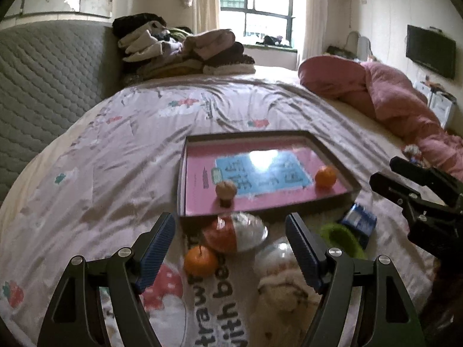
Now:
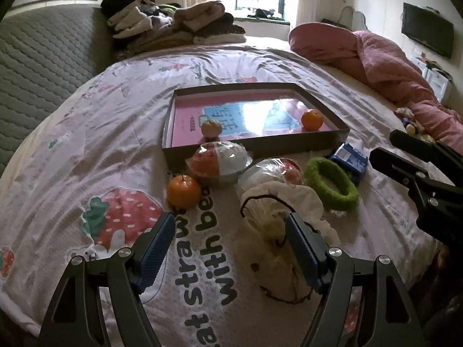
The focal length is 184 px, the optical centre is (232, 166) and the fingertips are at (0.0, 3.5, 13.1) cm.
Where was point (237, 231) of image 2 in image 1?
[251, 299]
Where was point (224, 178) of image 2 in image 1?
[241, 252]
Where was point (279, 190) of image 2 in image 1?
[295, 277]
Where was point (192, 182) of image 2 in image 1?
[209, 254]
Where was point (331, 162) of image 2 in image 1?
[342, 227]
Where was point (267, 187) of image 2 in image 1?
[284, 275]
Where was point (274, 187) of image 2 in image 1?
[290, 275]
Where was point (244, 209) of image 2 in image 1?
[261, 289]
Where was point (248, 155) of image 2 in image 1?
[264, 227]
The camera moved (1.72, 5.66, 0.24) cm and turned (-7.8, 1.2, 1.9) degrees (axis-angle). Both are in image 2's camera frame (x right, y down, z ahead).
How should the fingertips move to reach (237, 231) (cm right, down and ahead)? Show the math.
Match in image 1: (251, 299)
Lens distortion: too large to triangulate
Estimated depth ≈ 18.0 cm
Right of the camera ≈ 0.5 cm
Down from the camera ≈ 6.6 cm
From the fingertips = (right, down, depth) - fingertips = (0.5, 6.6, 18.0) - (0.0, 3.5, 13.1) = (0.5, 3.1, 4.9) cm
If I closed now, would that point be between the fingertips? no
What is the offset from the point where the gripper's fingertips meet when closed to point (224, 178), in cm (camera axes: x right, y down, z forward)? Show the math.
Match in image 1: (241, 252)
Lens distortion: too large to triangulate
Estimated depth ≈ 20.2 cm
Right of the camera = (x - centre x) × depth / focal length = (224 - 232) × 20.2 / 184 = -0.9 cm
Down from the camera = (y - centre y) × depth / focal length = (178 - 166) × 20.2 / 184 = 1.3 cm
From the fingertips = (right, down, depth) - fingertips = (-0.9, 1.3, 20.2) - (0.0, 3.5, 13.1) = (-0.9, -2.2, 7.1) cm
If I closed now, would that point be between the fingertips? no
